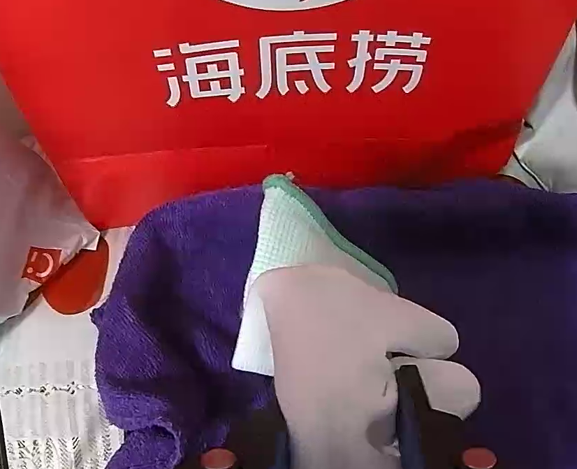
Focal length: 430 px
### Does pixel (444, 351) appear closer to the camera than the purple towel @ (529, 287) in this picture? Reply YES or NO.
YES

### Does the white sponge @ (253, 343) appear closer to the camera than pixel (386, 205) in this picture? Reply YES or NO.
YES

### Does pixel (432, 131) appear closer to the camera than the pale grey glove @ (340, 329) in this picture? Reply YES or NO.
NO

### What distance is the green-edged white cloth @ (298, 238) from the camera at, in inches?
5.8

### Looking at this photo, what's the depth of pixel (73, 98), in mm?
145

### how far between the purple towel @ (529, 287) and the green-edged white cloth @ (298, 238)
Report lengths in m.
0.125

